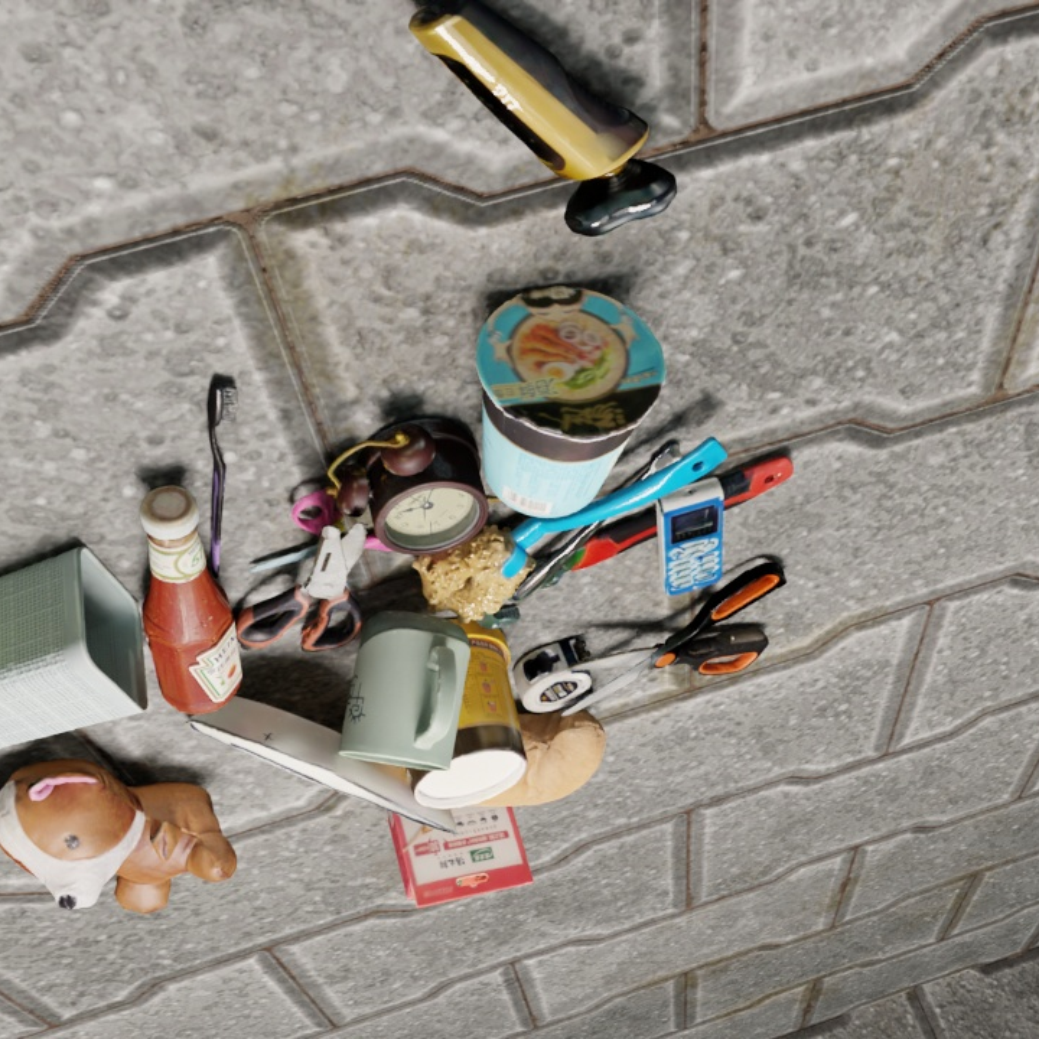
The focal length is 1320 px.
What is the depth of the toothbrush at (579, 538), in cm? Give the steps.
Edge pixels: (514, 600), (682, 451)
Actual span across the line of sight ≈ 16.6 cm
Apparent span = sqrt((682 - 514)^2 + (600 - 451)^2) = 225 px
Distance = focal length * actual span / apparent span = 1320 * 16.6 / 225 = 97.4 cm
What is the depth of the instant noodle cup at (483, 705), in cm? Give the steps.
Edge pixels: (497, 628), (441, 808)
Actual span across the line of sight ≈ 15.1 cm
Apparent span = sqrt((497 - 441)^2 + (808 - 628)^2) = 189 px
Distance = focal length * actual span / apparent span = 1320 * 15.1 / 189 = 105.5 cm
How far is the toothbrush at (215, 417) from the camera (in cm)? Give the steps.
Edge pixels: (229, 375), (210, 571)
Actual span across the line of sight ≈ 12.3 cm
Apparent span = sqrt((229 - 210)^2 + (571 - 375)^2) = 197 px
Distance = focal length * actual span / apparent span = 1320 * 12.3 / 197 = 82.4 cm
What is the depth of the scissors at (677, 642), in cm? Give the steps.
Edge pixels: (576, 712), (777, 559)
Actual span across the line of sight ≈ 21.9 cm
Apparent span = sqrt((777 - 576)^2 + (712 - 559)^2) = 253 px
Distance = focal length * actual span / apparent span = 1320 * 21.9 / 253 = 114.3 cm
